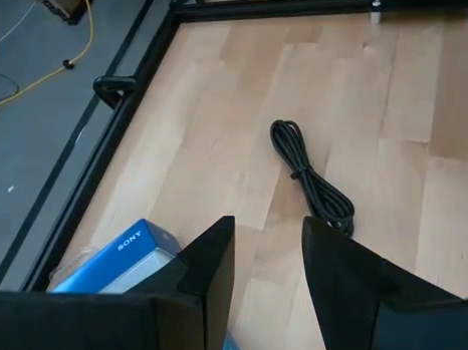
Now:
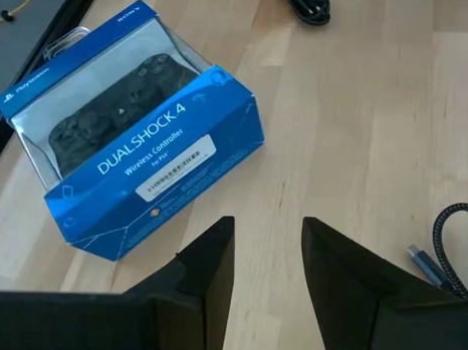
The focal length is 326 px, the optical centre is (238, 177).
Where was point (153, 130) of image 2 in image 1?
out of view
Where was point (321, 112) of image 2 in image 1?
out of view
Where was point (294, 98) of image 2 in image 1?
[308, 341]
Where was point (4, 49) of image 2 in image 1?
[64, 96]
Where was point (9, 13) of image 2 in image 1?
[70, 62]
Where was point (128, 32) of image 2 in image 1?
[127, 267]
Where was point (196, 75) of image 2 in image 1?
hidden
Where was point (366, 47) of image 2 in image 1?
hidden
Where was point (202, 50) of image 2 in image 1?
hidden
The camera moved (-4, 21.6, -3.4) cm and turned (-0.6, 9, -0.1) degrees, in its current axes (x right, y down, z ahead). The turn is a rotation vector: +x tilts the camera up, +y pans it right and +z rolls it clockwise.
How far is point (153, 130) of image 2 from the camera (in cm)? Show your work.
Same point in image 1: out of view, so can't triangulate
Depth by eye ≈ 24.6 cm
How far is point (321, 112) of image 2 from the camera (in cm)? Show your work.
Same point in image 1: out of view, so can't triangulate
Depth by eye ≈ 30.7 cm
